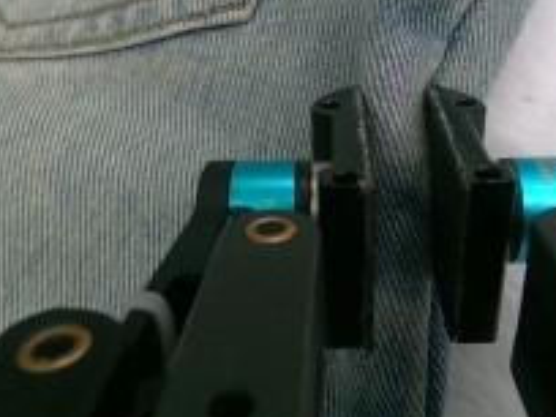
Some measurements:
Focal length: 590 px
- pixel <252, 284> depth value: 2.4 inches
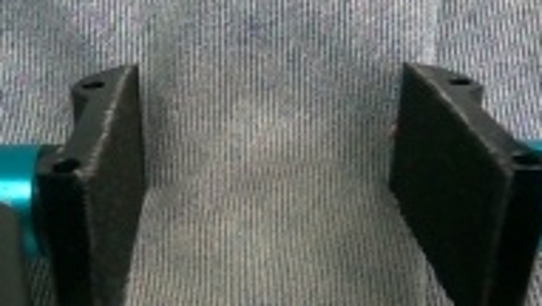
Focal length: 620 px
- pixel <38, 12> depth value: 4.3 inches
